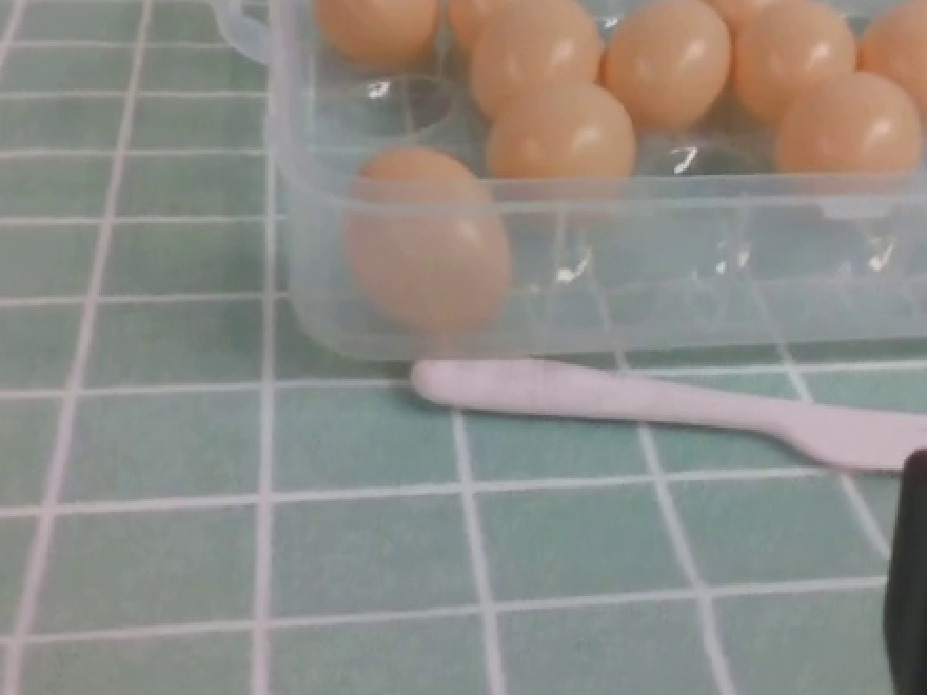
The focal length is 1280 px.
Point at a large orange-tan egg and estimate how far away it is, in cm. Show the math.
Location: (671, 49)
Edges: (632, 13), (709, 111)
Size in the image = √((709 − 632)² + (111 − 13)²) = 125 px
True size ≈ 4.2 cm
Depth = focal length × true size / size in the image = 1280 × 4.2 / 125 = 43.0 cm
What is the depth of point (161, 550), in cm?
28.9
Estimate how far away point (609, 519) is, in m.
0.305
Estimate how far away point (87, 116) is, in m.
0.446
